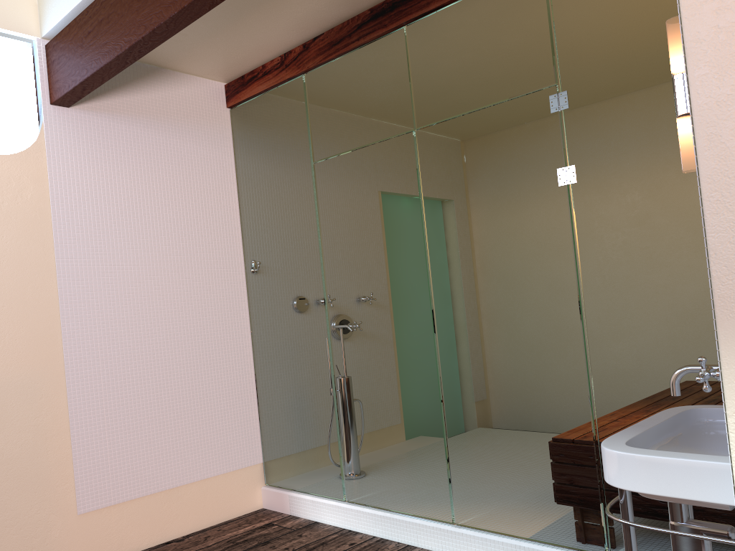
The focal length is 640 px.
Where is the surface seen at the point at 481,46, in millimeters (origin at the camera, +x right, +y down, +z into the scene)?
(468, -1048, 2616)

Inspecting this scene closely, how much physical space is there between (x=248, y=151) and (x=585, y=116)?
2027 millimetres

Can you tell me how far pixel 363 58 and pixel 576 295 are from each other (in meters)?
1.56

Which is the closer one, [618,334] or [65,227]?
[618,334]

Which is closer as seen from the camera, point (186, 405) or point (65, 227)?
point (65, 227)

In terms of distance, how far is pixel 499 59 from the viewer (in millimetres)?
2559

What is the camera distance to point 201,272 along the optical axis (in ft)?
11.6

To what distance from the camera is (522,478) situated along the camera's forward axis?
2572mm

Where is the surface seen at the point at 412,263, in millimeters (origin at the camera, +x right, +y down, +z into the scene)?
(203, -169, 2883)

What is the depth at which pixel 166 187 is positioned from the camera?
3.43 meters

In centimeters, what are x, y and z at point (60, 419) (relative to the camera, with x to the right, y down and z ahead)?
(-142, 55, 294)

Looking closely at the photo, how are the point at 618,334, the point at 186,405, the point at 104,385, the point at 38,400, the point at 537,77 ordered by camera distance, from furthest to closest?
1. the point at 186,405
2. the point at 104,385
3. the point at 38,400
4. the point at 537,77
5. the point at 618,334

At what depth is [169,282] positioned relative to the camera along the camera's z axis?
11.1 ft

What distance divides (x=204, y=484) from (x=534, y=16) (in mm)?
2793

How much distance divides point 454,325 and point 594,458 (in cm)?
77

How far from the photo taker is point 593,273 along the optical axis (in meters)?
2.31

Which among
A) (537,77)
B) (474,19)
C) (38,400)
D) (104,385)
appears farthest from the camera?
(104,385)

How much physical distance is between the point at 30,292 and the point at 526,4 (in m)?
2.46

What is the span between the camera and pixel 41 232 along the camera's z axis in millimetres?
2944

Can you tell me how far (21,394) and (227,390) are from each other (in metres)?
1.08

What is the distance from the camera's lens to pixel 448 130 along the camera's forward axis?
273 cm

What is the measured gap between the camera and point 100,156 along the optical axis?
3.19 meters

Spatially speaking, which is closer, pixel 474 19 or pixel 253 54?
pixel 474 19
